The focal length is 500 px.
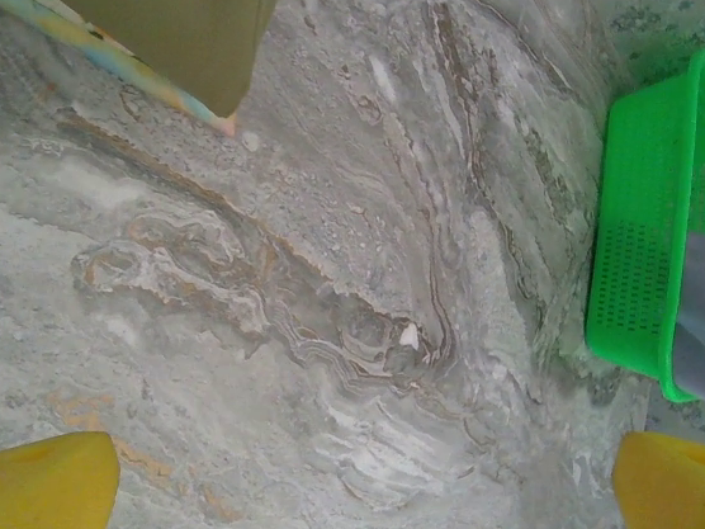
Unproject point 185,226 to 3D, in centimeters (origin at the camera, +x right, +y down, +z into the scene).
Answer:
(-8.1, -1.9, 24.4)

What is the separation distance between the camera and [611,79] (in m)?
0.590

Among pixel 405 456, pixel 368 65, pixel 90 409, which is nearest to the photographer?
pixel 90 409

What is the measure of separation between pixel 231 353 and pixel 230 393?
0.071 ft

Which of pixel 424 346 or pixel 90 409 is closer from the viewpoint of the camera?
pixel 90 409

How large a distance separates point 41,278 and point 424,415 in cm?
27.3

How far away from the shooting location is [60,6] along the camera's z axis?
0.176m

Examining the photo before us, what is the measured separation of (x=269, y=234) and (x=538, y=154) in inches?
12.40

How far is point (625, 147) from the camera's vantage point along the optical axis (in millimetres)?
552

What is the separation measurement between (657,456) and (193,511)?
23.6 cm

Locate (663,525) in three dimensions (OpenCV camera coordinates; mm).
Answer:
(51, 42, 79)

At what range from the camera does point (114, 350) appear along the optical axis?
223 mm

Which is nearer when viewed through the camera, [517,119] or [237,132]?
[237,132]

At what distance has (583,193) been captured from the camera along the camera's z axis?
1.811 ft

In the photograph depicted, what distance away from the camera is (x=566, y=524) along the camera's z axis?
55.9 centimetres

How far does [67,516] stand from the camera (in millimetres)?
79

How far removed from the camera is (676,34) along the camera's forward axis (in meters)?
0.553

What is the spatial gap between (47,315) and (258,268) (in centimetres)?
10.3

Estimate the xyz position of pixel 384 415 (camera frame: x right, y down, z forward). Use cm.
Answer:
(2.3, 10.6, 34.6)

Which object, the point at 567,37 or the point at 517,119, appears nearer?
the point at 517,119

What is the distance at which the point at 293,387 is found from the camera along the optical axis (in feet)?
0.958

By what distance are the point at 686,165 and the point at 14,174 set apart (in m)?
0.546

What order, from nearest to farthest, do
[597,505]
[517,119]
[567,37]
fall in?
[517,119]
[567,37]
[597,505]
